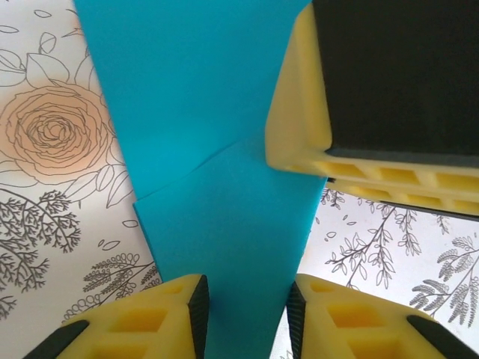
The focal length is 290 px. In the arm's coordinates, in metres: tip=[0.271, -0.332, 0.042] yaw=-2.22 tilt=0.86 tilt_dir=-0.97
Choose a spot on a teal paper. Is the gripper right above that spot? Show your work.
Teal paper: at (232, 222)
Where the gripper would land: (240, 286)
Error right in the picture ≈ -0.004 m
Error up in the picture ≈ 0.022 m
Picture right, in the arm's axes = (cos(yaw), sin(yaw)) = (cos(-2.22), sin(-2.22)) = (-0.605, -0.797)
Picture up, in the arm's axes = (-sin(yaw), cos(yaw)) = (0.797, -0.605)
Move = error right * picture right + error up * picture up = -0.004 * (-0.605, -0.797) + 0.022 * (0.797, -0.605) = (0.020, -0.010) m
New position = tip + move = (0.271, -0.332) + (0.020, -0.010) = (0.291, -0.342) m
Length of the move = sqrt(0.020^2 + (-0.010)^2) = 0.022 m
Lined up (within 0.02 m)? 0.022 >= 0.02, so no
